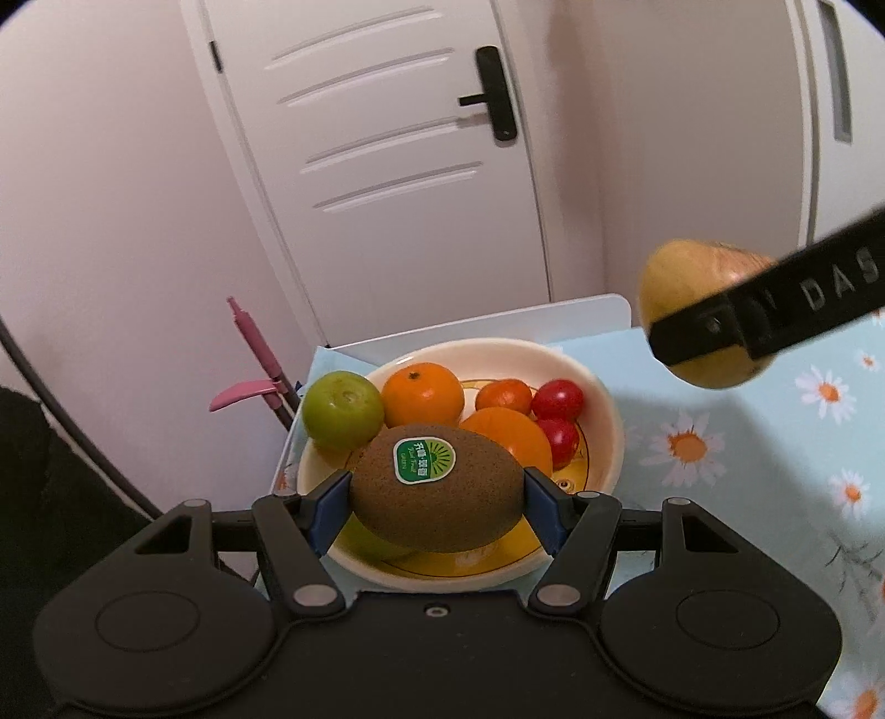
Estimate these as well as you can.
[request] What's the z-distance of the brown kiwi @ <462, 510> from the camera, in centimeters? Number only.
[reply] 12.5
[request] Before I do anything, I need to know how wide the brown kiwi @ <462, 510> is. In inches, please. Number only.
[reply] 2.3
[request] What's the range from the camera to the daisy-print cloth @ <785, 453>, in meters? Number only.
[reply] 0.199
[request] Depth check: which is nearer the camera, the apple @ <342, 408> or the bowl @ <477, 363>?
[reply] apple
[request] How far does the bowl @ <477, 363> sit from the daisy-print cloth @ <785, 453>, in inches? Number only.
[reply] 9.5
